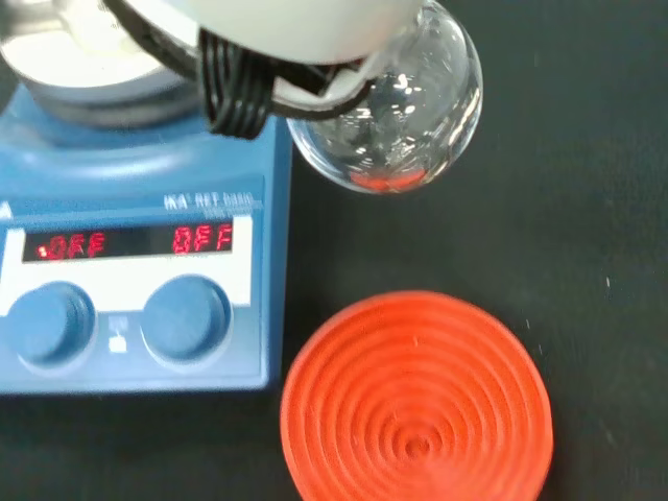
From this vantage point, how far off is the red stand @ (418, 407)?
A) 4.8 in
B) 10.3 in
B
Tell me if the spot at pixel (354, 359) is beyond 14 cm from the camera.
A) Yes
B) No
A
